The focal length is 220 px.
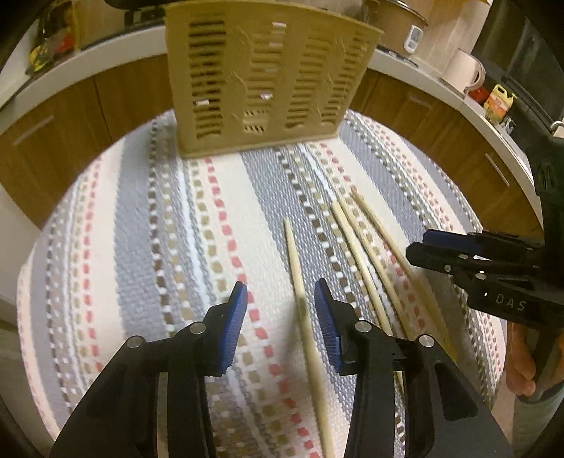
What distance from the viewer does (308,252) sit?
0.533 feet

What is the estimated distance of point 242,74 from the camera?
13.1 centimetres

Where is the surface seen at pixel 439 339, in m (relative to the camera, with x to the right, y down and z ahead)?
(0.145, 0.097, 0.142)

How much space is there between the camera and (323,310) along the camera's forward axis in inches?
3.98

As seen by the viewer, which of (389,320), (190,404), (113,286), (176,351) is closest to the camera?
(190,404)

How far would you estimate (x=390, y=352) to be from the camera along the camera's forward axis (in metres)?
0.062

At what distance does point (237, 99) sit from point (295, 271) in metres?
0.144

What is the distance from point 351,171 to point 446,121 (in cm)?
76.4

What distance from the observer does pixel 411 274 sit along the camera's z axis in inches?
6.65

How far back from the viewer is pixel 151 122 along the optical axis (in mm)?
209

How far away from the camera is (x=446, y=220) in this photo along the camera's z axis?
0.711ft

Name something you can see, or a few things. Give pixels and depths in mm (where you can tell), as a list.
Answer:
- yellow bottle [499,100]
- mat [148,226]: 149 mm
- pale kettle [462,70]
- white counter [424,79]: 380 mm

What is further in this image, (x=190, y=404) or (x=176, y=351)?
(x=176, y=351)

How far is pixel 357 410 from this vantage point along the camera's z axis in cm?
4.6

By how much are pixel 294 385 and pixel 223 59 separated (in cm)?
22.8

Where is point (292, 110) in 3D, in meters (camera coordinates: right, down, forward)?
(0.011, -0.117, 0.184)

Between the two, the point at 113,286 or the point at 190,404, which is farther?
the point at 113,286

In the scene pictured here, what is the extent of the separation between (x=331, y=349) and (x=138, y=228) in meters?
0.159
